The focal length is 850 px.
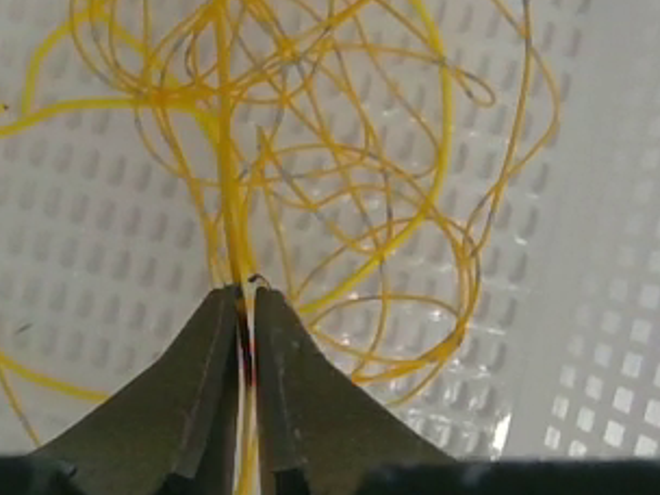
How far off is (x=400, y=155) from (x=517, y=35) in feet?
0.187

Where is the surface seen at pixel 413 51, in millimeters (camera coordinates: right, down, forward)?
(28, -67, 291)

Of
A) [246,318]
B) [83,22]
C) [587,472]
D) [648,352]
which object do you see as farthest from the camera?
[83,22]

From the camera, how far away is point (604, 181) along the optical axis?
0.278 meters

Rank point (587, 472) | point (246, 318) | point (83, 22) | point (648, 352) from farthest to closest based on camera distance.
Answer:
1. point (83, 22)
2. point (648, 352)
3. point (246, 318)
4. point (587, 472)

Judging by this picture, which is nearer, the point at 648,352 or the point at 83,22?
the point at 648,352

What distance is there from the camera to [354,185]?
291mm

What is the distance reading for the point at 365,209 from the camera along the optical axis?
0.293 meters

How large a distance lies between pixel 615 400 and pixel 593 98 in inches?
3.91

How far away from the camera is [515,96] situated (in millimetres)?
294

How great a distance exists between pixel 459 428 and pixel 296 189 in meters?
0.098

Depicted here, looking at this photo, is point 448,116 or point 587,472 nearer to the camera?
point 587,472

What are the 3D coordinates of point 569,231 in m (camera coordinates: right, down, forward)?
(0.078, -0.006, 0.288)

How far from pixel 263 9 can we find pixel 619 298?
0.147 metres

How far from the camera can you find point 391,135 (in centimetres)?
29.2

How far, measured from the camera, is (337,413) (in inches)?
3.58

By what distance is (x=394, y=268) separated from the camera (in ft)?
0.965

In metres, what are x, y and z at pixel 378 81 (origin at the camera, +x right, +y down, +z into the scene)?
(0.016, -0.057, 0.291)

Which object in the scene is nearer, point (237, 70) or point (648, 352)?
point (648, 352)

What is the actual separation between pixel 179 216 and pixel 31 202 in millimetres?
52

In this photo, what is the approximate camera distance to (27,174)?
0.286m

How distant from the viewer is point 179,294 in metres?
0.290

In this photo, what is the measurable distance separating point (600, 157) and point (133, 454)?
0.773ft
